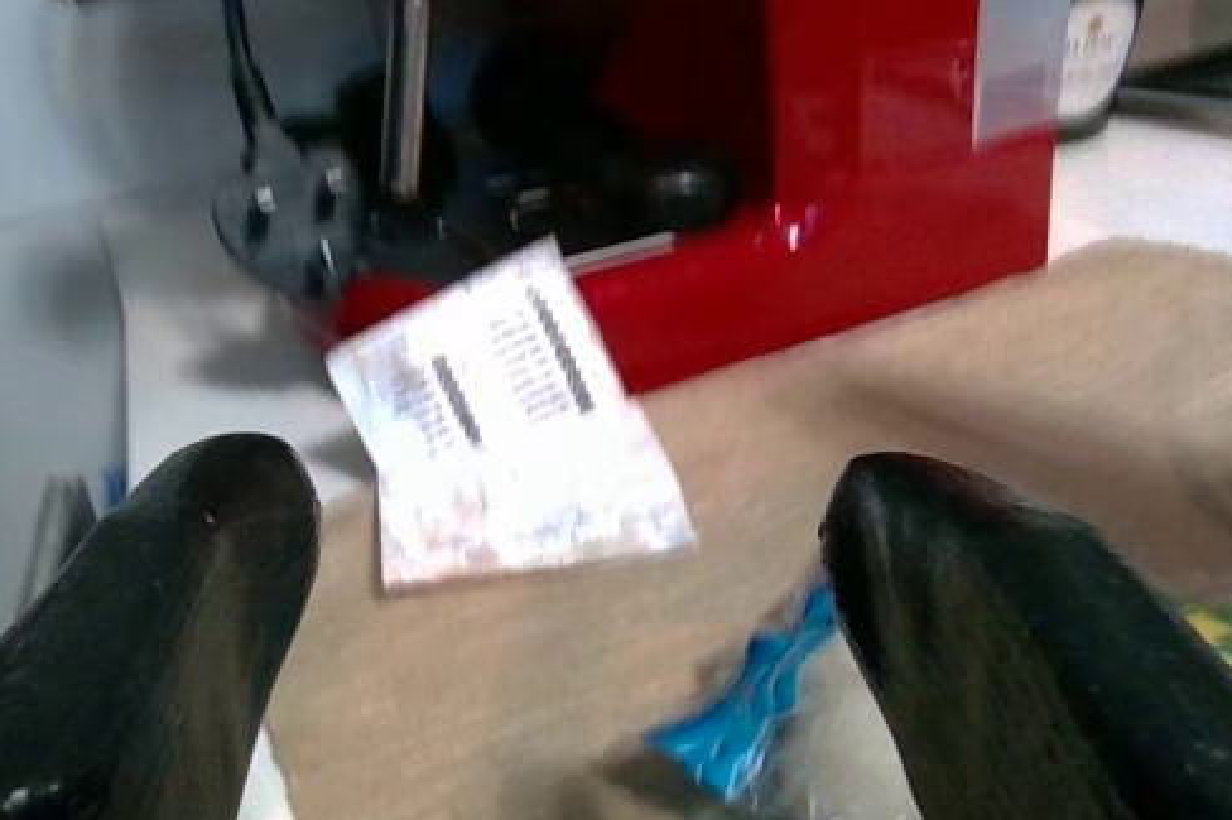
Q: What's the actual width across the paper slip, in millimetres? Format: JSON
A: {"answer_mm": 74}
